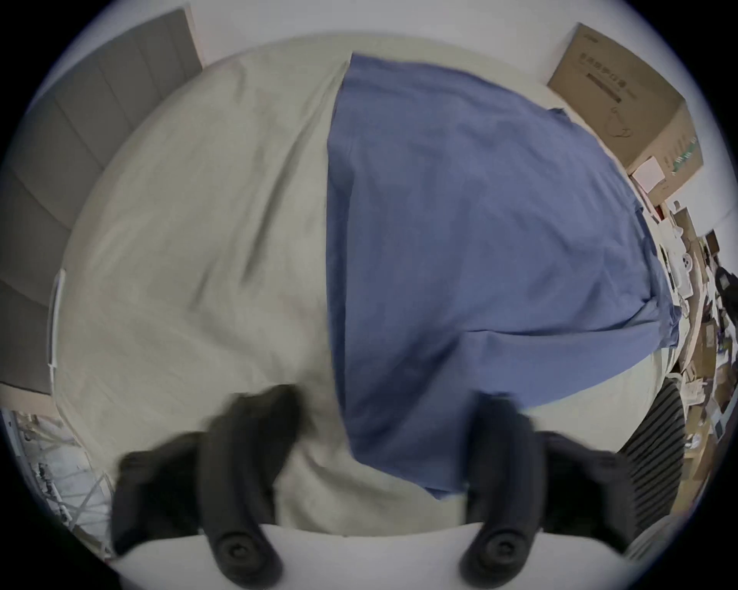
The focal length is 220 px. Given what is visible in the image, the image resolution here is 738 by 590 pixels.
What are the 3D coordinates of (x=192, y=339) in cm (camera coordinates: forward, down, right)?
(10.5, 2.7, -11.0)

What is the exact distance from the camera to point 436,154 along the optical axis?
16.7cm

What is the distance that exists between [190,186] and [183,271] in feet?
0.29

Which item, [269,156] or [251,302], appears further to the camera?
[269,156]

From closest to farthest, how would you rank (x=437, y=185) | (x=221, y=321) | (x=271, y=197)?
(x=221, y=321), (x=271, y=197), (x=437, y=185)

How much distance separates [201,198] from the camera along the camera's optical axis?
0.13 m

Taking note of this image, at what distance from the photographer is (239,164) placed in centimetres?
13.8

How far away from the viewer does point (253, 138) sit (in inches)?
5.81

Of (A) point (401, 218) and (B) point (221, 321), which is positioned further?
(A) point (401, 218)

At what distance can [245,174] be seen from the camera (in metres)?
0.14

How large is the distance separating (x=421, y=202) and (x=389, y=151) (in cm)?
6.6

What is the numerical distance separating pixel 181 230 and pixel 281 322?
0.12 metres

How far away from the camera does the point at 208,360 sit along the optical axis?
4.06 inches

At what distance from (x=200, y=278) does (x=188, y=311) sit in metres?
0.02

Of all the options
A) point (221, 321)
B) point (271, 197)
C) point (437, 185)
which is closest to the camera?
point (221, 321)

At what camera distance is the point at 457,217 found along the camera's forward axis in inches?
5.14

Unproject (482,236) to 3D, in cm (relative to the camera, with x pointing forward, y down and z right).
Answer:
(13.0, -3.9, 7.5)

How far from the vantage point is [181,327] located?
0.11 m

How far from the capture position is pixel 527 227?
0.14 metres

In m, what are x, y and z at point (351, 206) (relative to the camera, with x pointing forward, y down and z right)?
(0.126, -0.055, -0.011)

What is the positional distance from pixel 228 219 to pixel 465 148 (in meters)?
0.22

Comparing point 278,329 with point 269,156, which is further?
point 269,156

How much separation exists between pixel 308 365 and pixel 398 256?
9.0cm
